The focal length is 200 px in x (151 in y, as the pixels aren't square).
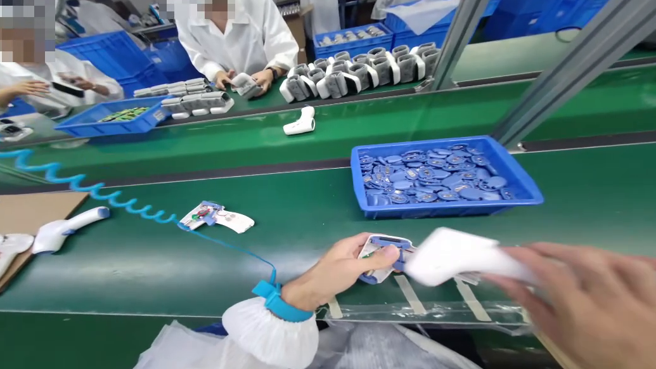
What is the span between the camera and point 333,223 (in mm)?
367

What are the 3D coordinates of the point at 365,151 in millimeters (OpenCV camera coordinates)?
(76, -89, 414)

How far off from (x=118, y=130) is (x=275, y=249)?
781 mm

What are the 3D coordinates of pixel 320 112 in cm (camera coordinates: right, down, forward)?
(-3.0, -34.8, 73.6)

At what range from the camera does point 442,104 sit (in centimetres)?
64.9

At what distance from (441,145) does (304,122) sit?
1.136 ft

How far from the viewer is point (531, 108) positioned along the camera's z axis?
33.6cm

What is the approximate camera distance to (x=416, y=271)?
0.721ft

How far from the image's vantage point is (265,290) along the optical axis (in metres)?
0.223

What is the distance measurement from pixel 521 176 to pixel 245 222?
47.2 centimetres

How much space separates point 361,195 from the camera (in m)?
0.324

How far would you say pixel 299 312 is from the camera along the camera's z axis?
213mm

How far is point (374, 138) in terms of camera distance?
83.5 centimetres

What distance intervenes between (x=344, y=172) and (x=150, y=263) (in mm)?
465

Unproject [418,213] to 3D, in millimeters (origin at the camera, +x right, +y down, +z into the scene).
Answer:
(153, 67, 348)

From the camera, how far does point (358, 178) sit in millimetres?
347

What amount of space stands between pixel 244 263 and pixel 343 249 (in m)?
0.213
